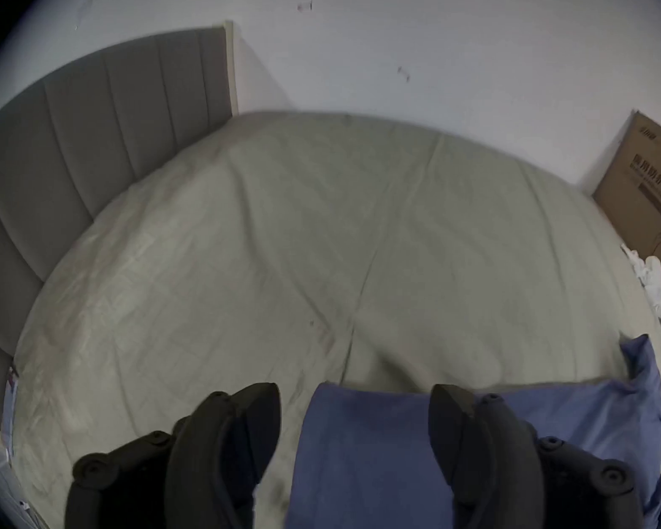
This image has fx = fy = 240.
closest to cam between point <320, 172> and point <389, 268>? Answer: Point <389, 268> is closer to the camera.
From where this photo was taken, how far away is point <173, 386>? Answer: Around 161 mm.
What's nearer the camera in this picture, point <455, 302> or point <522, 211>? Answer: Closer: point <455, 302>
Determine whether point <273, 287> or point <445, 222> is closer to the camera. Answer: Point <273, 287> is closest.
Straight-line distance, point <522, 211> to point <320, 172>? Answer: Around 389 mm, point to point.
